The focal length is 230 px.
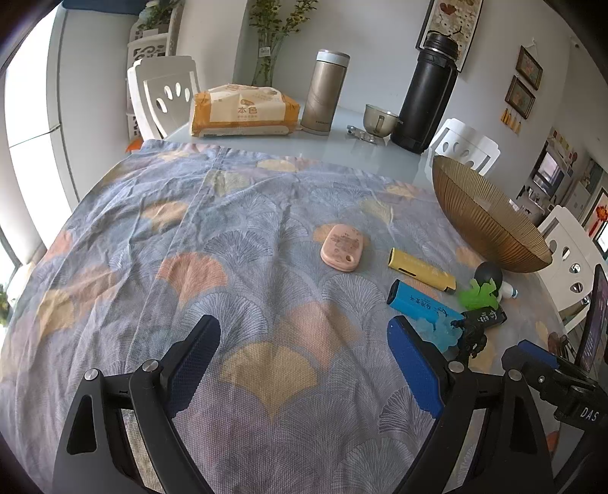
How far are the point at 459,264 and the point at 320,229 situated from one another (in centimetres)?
18.4

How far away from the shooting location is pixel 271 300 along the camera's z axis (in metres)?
0.161

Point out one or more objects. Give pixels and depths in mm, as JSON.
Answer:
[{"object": "patterned cloth", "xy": [236, 236], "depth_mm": 196}, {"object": "tall black flask", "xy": [426, 95], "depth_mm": 453}, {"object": "pink tag", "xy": [345, 247], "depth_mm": 202}, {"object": "blue lighter", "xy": [422, 304], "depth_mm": 173}, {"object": "tissue pack", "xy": [243, 110], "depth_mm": 342}, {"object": "yellow lighter", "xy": [420, 269], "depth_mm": 205}]

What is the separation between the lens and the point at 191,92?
57.9cm

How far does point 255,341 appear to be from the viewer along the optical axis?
137 mm

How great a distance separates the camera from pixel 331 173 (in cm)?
32.5

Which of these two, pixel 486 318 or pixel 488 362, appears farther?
pixel 486 318

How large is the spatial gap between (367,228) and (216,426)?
22.8 centimetres

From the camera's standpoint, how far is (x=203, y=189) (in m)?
0.233

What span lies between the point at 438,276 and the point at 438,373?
6.39 inches

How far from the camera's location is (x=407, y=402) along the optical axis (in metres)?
0.123

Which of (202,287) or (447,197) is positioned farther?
(447,197)

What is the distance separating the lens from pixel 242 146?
0.338 meters

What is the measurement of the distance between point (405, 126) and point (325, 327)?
2.089 feet

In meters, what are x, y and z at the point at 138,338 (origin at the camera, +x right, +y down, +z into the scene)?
(-0.103, 0.053, 0.114)

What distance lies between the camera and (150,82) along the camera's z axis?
359 mm

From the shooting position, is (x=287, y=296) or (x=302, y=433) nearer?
(x=302, y=433)

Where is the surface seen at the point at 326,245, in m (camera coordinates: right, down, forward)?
(0.021, -0.007, 0.201)
